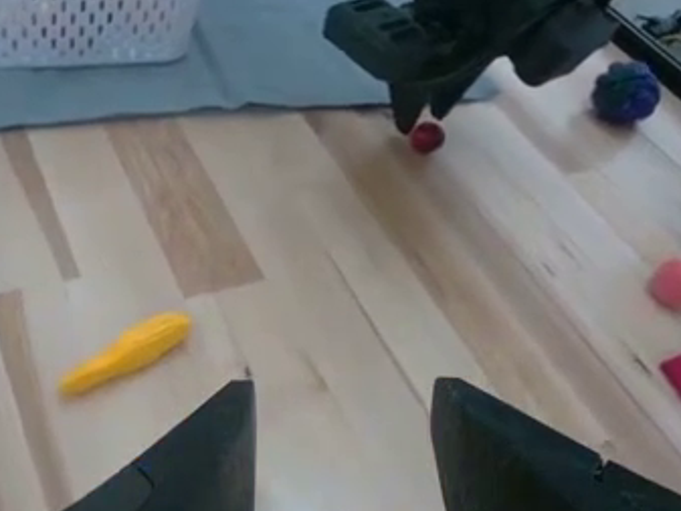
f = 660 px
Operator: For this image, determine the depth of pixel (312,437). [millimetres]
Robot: 290 millimetres.
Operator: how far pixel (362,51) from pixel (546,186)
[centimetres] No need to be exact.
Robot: 19 centimetres.
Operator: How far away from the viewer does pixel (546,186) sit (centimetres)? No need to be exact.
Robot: 48 centimetres.
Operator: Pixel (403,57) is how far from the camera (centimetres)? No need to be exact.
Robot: 36 centimetres.
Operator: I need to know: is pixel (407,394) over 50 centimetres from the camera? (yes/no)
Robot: No.
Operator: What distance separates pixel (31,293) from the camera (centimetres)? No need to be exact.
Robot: 29 centimetres.
